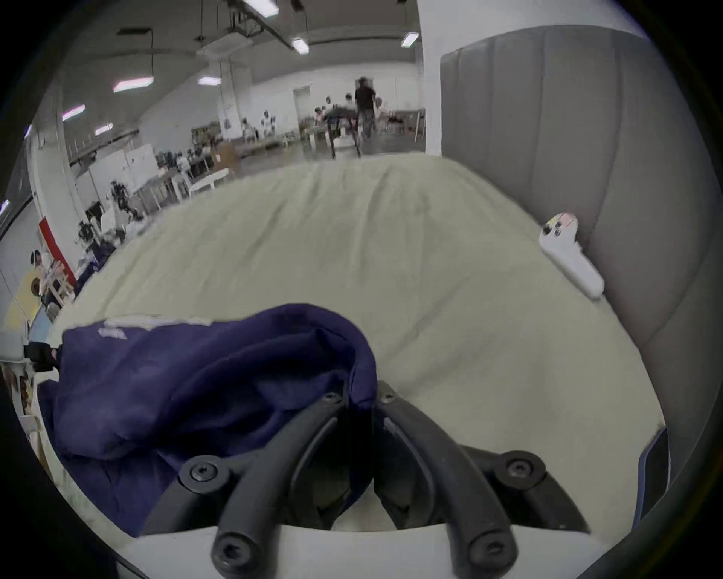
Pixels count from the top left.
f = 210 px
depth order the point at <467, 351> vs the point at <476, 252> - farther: point at <476, 252>
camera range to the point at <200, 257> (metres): 0.302
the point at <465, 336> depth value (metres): 0.170
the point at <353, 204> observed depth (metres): 0.360
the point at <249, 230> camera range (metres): 0.340
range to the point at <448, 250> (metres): 0.250
